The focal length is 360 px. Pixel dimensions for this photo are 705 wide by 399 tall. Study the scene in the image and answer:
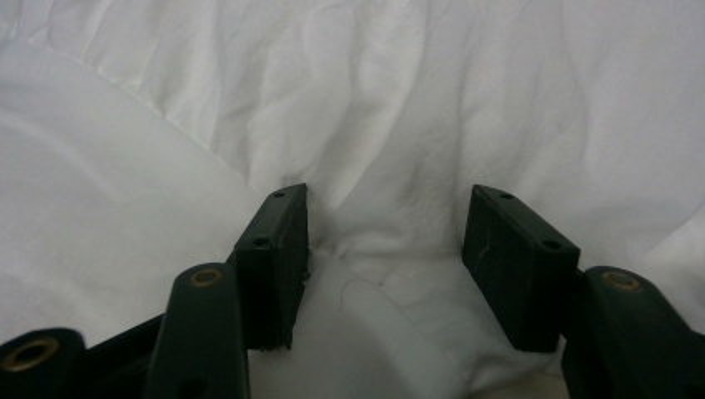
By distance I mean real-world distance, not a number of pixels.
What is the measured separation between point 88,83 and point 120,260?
10.7 cm

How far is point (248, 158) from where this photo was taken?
158 mm

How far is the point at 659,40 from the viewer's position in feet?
0.393

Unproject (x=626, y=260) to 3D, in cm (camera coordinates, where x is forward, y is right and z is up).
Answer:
(9.6, 7.3, -1.6)

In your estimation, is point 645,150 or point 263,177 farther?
point 263,177

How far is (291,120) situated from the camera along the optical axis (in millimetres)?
150

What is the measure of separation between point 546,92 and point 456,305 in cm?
7.9

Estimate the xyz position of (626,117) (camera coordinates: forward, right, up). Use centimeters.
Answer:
(11.4, 8.7, 2.6)

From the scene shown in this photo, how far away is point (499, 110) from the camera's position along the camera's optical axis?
12.4 centimetres

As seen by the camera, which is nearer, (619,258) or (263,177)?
(619,258)

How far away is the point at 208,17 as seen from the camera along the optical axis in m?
0.175

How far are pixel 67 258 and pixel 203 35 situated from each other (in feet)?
0.386

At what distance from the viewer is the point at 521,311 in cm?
7.6

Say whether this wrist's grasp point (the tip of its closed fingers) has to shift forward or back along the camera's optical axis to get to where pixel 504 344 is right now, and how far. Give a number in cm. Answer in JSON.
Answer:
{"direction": "back", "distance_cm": 2.3}

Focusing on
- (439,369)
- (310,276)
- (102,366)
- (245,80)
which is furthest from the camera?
(245,80)

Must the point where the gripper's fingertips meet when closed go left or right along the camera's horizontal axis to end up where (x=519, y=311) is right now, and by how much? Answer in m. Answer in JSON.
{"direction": "right", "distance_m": 0.027}

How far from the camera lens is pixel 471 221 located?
10.5 centimetres

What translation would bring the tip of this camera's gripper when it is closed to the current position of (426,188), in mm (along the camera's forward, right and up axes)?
(12, 17, 10)

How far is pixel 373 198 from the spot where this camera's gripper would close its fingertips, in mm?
16

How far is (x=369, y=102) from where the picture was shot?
0.455 ft

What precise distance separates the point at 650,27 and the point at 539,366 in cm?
11.9

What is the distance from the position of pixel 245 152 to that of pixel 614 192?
0.446ft

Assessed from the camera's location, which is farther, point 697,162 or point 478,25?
point 478,25

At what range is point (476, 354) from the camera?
9.0 cm

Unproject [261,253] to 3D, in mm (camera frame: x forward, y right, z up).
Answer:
(74, -18, -11)

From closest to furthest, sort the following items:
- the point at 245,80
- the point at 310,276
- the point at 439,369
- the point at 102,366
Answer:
the point at 102,366 < the point at 439,369 < the point at 310,276 < the point at 245,80

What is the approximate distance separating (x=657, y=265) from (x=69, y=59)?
0.906ft
